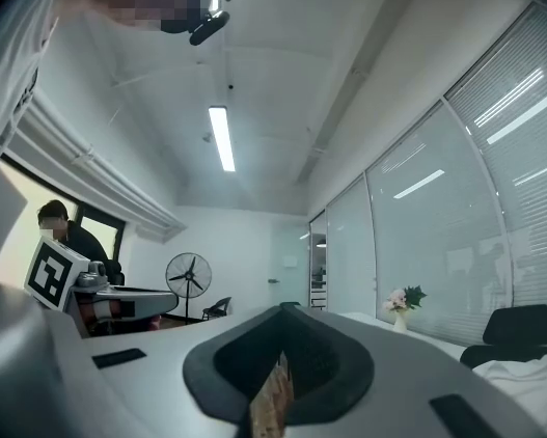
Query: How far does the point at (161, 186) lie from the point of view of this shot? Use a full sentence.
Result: Relative to the camera, the point at (161, 186) sits at a depth of 2.74 meters.
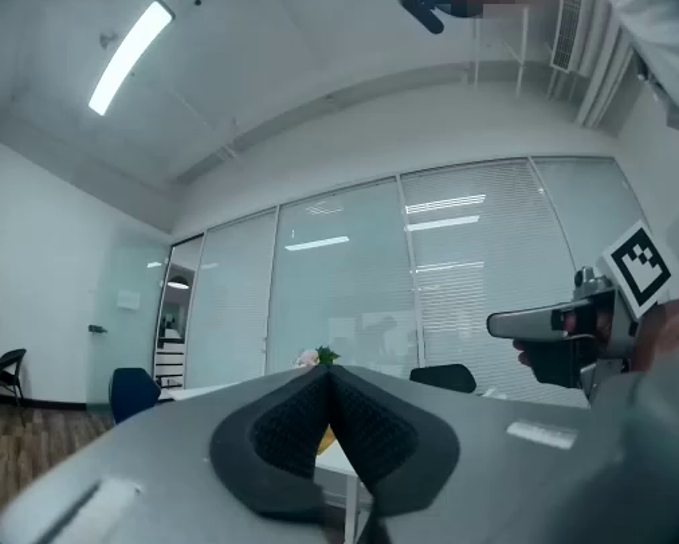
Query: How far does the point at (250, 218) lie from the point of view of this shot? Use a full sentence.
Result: Relative to the camera, the point at (250, 218) sits at a depth of 1.89 meters.
